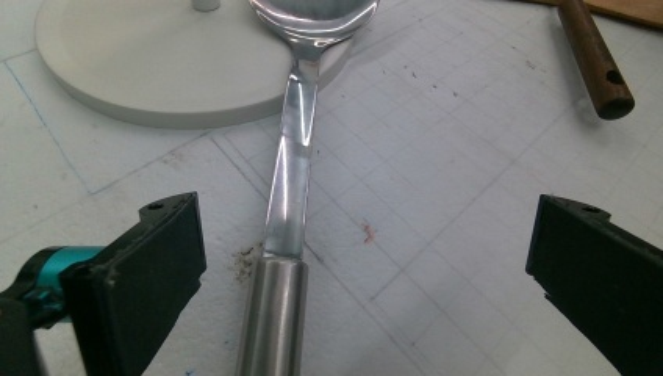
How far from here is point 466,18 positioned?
275 millimetres

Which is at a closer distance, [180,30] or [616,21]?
[180,30]

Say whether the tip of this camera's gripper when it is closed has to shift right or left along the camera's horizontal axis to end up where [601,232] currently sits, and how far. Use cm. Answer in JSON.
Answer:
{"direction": "right", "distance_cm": 4.9}

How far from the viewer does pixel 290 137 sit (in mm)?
189

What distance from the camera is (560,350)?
143 millimetres

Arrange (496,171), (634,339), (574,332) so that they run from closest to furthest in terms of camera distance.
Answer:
(634,339) → (574,332) → (496,171)

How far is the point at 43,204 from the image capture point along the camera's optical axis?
16.0cm

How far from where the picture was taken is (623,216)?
0.595ft

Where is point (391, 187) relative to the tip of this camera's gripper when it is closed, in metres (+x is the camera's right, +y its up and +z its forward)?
(0.022, 0.008, 0.067)

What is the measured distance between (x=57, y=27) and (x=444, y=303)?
27.7 centimetres

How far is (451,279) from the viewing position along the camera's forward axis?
15.6cm

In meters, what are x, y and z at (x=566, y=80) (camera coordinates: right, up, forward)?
(0.168, 0.076, 0.241)

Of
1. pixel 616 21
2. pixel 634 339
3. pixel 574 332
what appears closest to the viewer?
pixel 634 339

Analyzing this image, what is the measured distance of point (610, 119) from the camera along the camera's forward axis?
0.202 m

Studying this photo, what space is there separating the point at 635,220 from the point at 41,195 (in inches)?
12.00

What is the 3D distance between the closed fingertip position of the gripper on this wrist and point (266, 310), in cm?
5.7

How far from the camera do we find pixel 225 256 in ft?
0.504

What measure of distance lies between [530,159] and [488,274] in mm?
82

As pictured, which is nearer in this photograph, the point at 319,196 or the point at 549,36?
the point at 319,196

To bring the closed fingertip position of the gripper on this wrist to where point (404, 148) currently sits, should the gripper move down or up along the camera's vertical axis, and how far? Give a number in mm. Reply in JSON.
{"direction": "up", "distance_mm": 30}

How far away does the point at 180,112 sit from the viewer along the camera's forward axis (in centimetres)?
18.2

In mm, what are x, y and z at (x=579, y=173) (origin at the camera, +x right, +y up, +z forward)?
(144, 8, 196)

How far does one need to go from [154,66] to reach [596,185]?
26.6 cm

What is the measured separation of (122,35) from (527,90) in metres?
0.269

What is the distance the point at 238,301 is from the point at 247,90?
4.60 inches

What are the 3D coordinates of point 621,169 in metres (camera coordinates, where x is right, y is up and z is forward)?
(0.172, 0.010, 0.199)

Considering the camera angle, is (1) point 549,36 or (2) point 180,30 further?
(1) point 549,36
